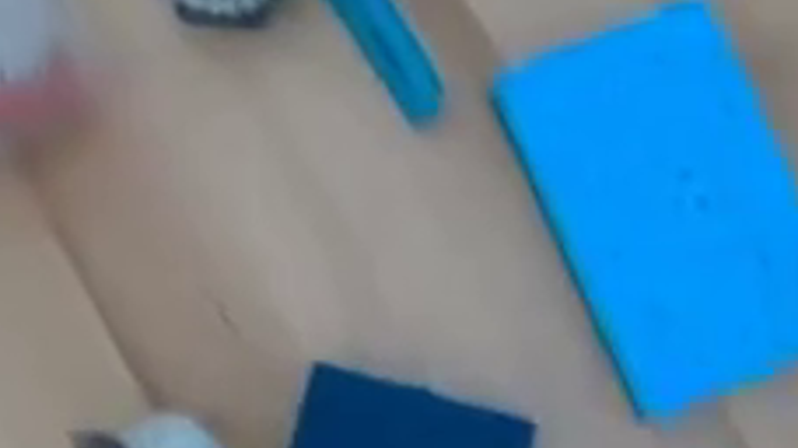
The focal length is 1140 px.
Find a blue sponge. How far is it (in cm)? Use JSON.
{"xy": [631, 117], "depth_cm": 31.1}
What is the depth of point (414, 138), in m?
0.331
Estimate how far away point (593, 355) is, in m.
0.321
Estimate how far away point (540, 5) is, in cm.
33.2
